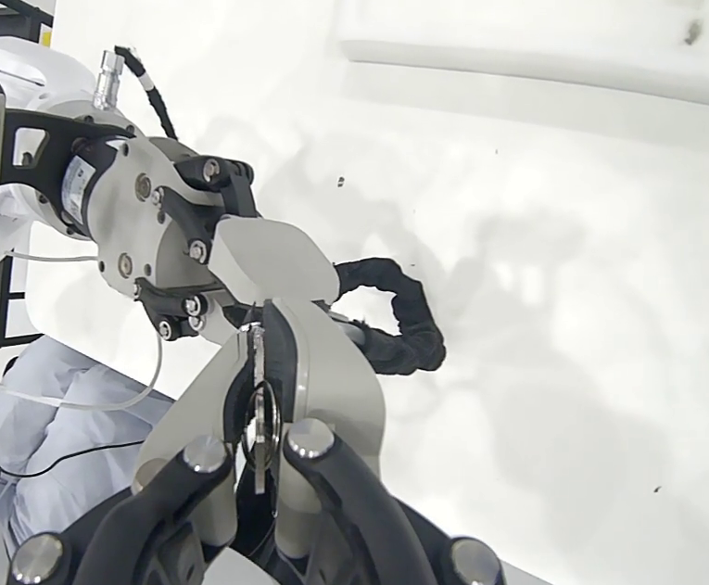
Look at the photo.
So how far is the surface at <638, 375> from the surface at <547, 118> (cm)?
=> approx. 21.1 cm
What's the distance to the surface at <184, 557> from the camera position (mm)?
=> approx. 69 mm
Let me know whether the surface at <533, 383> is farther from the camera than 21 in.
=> no
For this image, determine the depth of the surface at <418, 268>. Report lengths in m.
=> approx. 0.417 m
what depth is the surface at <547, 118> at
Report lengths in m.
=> approx. 0.382 m
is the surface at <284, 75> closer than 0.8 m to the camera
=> yes
